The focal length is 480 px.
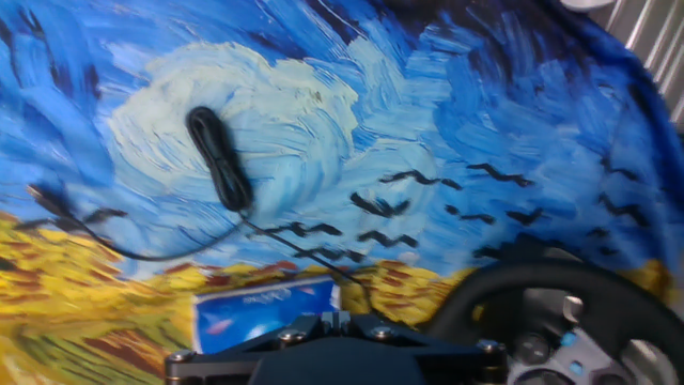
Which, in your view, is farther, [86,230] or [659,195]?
[659,195]

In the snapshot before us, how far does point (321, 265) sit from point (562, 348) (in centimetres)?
24.3

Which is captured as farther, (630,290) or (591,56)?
(591,56)

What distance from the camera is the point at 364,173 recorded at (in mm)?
506

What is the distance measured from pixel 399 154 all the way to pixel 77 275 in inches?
13.00

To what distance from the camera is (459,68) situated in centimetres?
50.7

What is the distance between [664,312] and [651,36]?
0.35 m

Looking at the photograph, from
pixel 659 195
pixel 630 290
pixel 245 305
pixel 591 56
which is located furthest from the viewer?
pixel 659 195

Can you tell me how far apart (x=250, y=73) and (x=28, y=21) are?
17.8 centimetres

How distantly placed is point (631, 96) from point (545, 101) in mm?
113

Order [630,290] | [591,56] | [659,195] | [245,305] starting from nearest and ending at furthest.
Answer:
[630,290] < [245,305] < [591,56] < [659,195]

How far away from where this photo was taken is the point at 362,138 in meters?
0.49

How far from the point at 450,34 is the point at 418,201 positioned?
0.18 metres

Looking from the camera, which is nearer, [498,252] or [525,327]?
[525,327]

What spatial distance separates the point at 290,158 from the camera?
47.6cm

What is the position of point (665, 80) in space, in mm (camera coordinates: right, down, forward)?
(400, -134, 604)

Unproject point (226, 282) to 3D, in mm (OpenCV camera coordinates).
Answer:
(-119, 95, 486)

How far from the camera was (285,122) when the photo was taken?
1.530ft

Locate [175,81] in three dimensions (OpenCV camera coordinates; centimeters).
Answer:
(-14.9, -9.4, 42.7)

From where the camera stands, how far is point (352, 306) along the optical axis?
54.5 cm

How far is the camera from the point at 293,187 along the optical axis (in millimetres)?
484

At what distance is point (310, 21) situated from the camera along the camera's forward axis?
45.0cm

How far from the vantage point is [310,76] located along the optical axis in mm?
463
